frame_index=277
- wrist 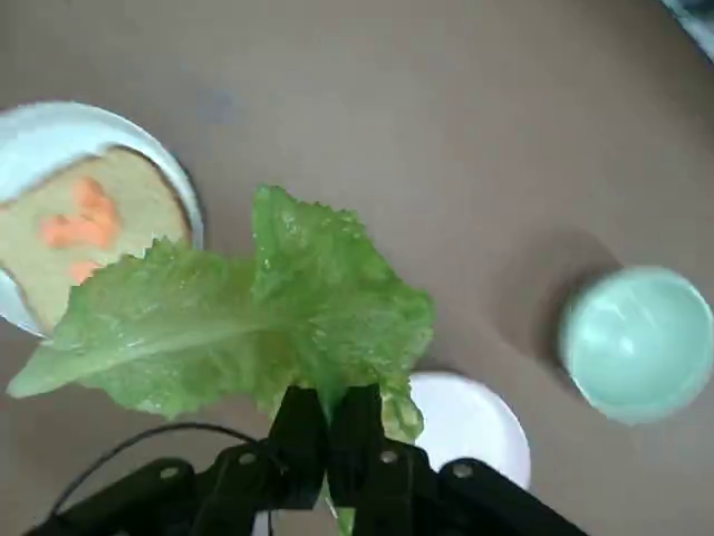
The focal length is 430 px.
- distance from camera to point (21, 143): 12.9 in
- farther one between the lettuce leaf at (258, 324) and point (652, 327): point (652, 327)
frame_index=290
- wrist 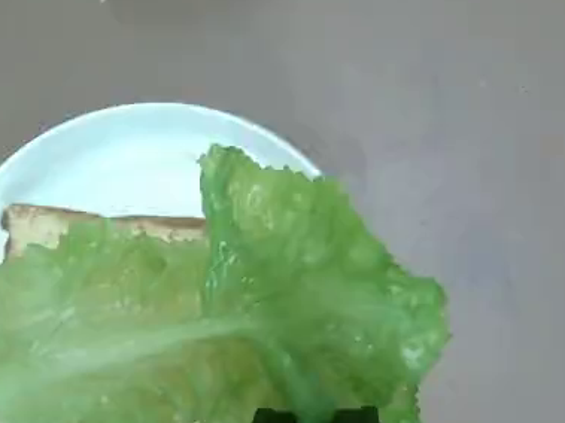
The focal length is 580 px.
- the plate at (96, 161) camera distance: 10.5 in
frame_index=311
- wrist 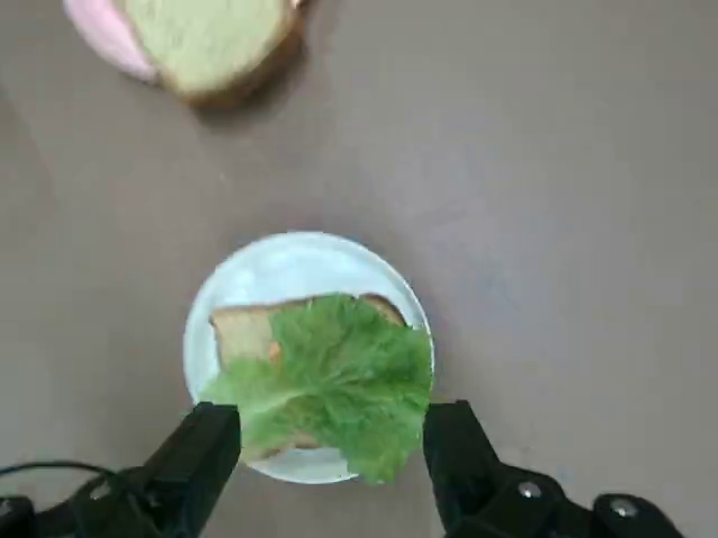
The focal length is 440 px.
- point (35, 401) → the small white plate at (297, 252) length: 10.4 in
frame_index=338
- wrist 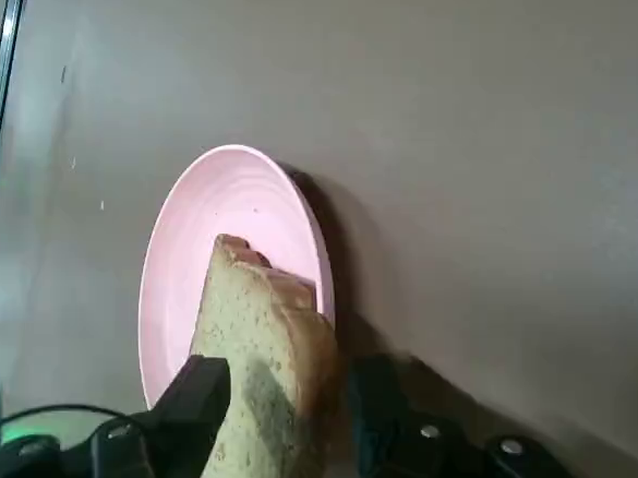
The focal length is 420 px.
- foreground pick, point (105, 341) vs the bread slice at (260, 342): the bread slice at (260, 342)
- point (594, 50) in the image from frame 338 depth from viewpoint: 5.5 in
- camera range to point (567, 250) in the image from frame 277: 14.9 in
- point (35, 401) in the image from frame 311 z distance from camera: 14.3 in
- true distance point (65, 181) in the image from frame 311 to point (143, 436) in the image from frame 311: 8.6 in
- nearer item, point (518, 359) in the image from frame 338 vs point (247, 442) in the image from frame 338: point (518, 359) in the image from frame 338
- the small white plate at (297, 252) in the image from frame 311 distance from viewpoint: 12.7 in
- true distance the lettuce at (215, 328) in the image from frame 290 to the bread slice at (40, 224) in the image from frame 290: 5.2 in
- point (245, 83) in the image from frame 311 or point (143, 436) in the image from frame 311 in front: point (245, 83) in the image from frame 311
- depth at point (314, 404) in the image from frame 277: 5.2 in
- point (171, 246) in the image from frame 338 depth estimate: 12.2 in
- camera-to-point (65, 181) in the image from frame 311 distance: 13.9 in
